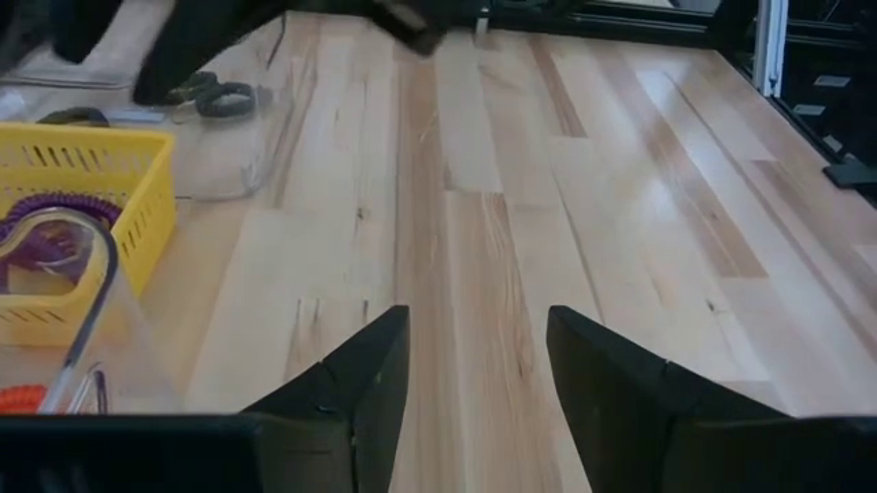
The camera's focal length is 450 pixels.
The fingertips will meet the red-orange spring keychain near (22, 397) after a gripper-frame move of 196 millimeters to the left, 73 millimeters down and 64 millimeters forward.
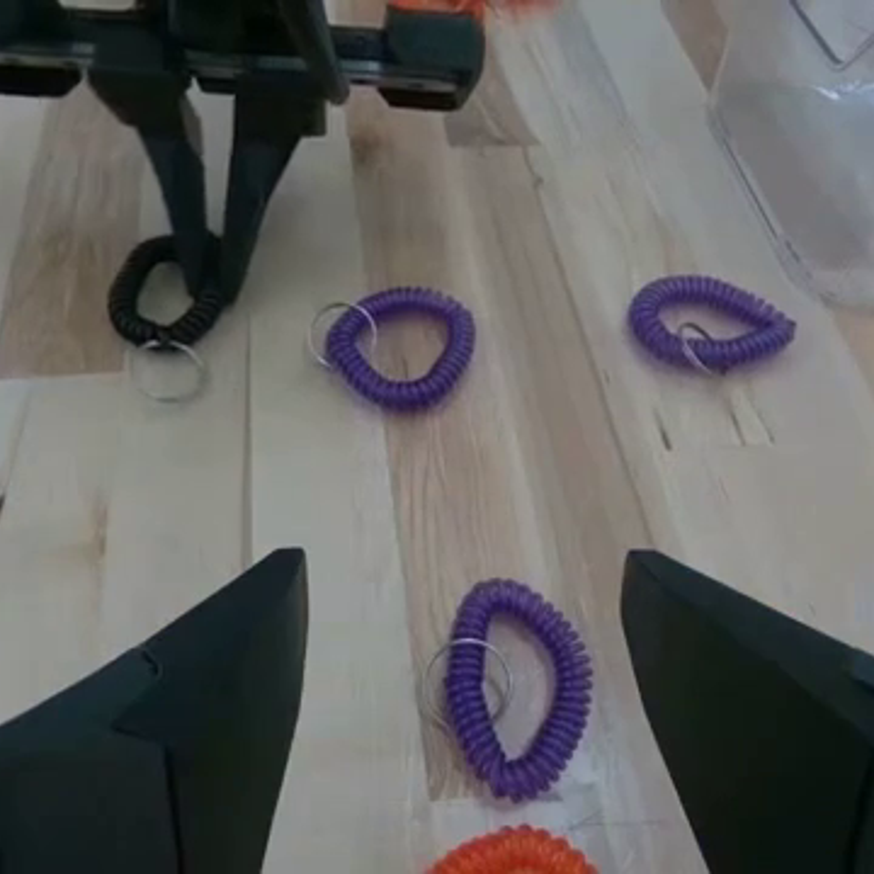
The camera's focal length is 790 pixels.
The fingertips will meet the black coil after a gripper-frame move of 98 millimeters to the left, 19 millimeters up and 199 millimeters forward.
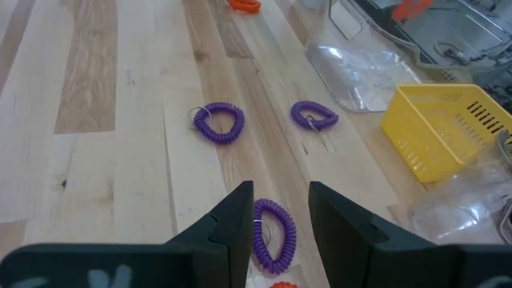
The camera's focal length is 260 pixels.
The fingertips will meet the purple keychain near (266, 205) after a gripper-frame move of 3 millimeters to the left, 65 millimeters down and 88 millimeters forward.
